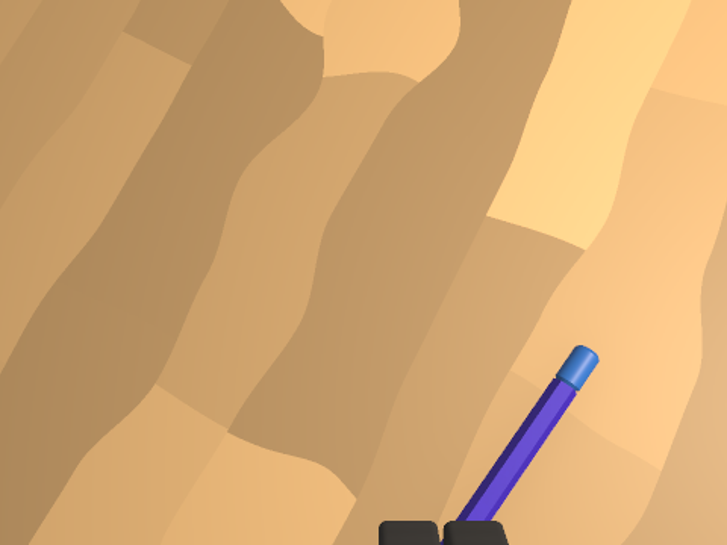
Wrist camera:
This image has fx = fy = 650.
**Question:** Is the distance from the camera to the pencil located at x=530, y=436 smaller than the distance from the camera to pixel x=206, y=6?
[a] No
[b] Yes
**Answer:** b

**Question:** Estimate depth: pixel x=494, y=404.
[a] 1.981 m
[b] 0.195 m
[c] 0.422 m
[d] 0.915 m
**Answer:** b

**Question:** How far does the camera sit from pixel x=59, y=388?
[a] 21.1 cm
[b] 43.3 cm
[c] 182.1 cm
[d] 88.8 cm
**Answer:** a

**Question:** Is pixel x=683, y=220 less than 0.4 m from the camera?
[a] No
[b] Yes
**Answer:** b

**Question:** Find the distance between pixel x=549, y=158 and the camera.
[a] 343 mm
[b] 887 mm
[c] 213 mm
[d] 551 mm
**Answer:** c

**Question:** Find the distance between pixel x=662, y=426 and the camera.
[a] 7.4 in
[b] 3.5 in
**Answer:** a

